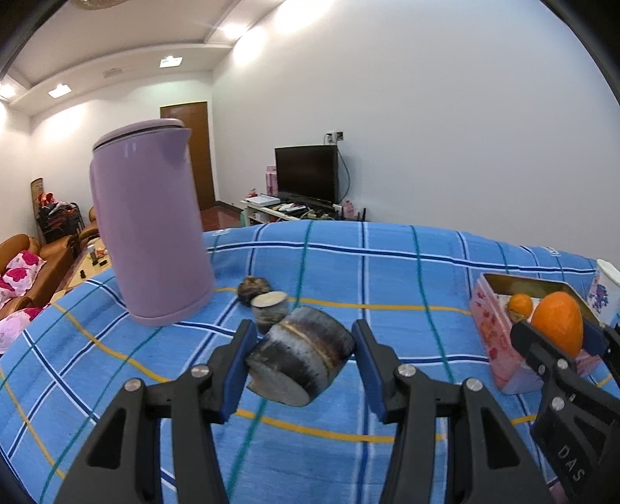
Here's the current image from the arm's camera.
- what is distance between the point at x=402, y=271 and the point at x=221, y=162
(in centimetres) Round it.
- 407 cm
- In terms of distance to the camera, which is greater: the point at x=221, y=162 or the point at x=402, y=271?
- The point at x=221, y=162
- What is the depth separation between the point at x=230, y=335 and the point at x=345, y=119, the farther of the two? (in centimetres) Round it.
- 128 cm
- Tell me the distance from the camera to the point at x=168, y=140. (in centimetres) Round it.
- 19 cm
- The point at x=191, y=330 is how far from the camera? (in centimetres) Round it.
- 24 cm
